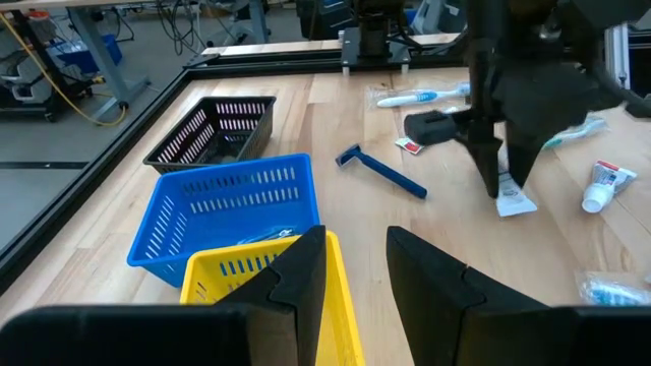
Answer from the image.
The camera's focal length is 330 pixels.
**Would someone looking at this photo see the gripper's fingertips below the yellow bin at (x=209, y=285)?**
No.

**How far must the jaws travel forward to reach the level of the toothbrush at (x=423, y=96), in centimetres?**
Estimated 42.6 centimetres.

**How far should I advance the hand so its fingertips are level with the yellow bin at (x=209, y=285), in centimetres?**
The yellow bin at (x=209, y=285): 11.6 centimetres.

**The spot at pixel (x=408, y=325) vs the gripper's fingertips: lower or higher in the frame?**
In the frame, the spot at pixel (x=408, y=325) appears lower than the gripper's fingertips.

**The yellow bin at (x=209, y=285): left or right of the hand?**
Pretty sure it's left.

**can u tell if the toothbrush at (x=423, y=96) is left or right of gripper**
The answer is right.

